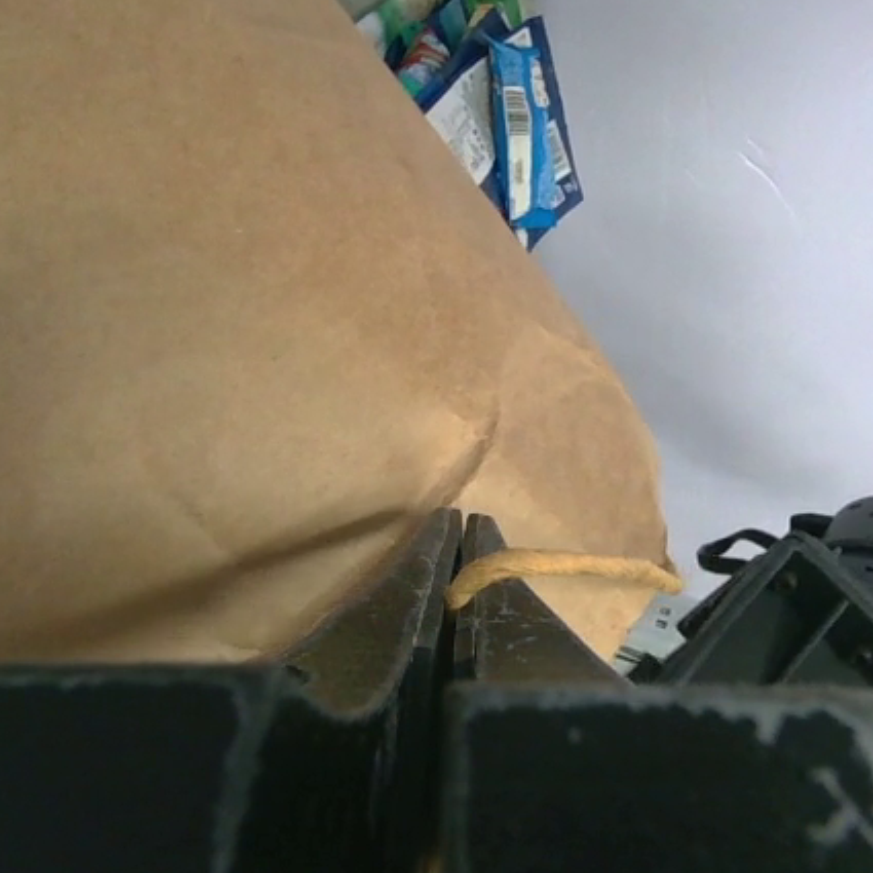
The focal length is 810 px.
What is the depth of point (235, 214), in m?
0.140
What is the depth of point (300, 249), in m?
0.146
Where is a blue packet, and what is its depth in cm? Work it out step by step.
Location: (516, 68)
Endpoints: (511, 43), (533, 229)
Size in the image = √((533 - 511)² + (229 - 43)²) = 187 px
True size ≈ 11.9 cm
Depth = focal length · true size / size in the image = 810 · 11.9 / 187 = 51.5 cm
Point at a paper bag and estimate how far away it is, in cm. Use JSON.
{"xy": [194, 321], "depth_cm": 13.4}
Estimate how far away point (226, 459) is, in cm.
13.3
